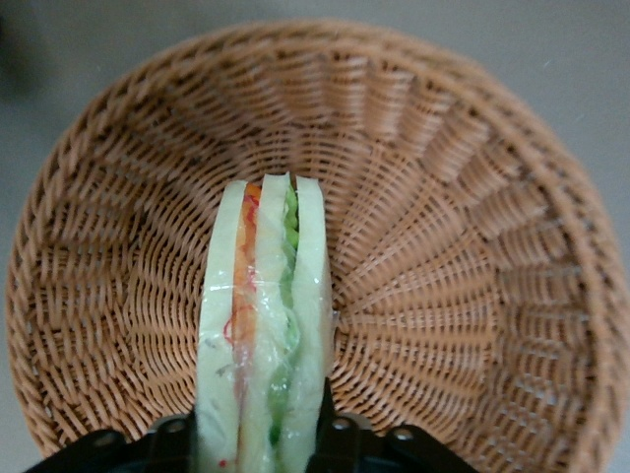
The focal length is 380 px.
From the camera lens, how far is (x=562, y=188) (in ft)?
0.515

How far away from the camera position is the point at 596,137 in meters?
0.200

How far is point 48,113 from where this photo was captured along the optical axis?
0.234m

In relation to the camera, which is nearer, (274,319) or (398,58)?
(274,319)

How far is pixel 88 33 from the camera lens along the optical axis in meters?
0.226

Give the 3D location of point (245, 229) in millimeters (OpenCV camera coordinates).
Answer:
(-29, -5, 154)

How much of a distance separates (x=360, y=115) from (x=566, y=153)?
0.092 metres

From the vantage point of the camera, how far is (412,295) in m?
0.209

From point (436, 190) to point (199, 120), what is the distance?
12.7cm

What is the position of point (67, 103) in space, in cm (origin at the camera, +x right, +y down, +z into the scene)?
(-15.3, -8.4, 23.2)

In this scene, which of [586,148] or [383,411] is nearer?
[383,411]

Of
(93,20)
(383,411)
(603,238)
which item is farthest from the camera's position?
(93,20)

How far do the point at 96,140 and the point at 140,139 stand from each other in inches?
0.75

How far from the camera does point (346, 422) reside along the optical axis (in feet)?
0.373

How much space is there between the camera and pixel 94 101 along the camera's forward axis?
0.171 meters

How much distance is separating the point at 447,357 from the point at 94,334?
0.200m

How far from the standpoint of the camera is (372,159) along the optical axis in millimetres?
202

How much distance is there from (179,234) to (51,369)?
0.322ft

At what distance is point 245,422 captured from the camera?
0.414 ft

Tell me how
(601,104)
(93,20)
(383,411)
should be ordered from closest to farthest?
(383,411) → (601,104) → (93,20)

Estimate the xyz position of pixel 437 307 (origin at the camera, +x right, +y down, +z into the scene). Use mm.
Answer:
(65, 36, 207)

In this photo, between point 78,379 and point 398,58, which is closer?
point 398,58

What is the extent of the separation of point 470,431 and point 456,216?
0.391ft
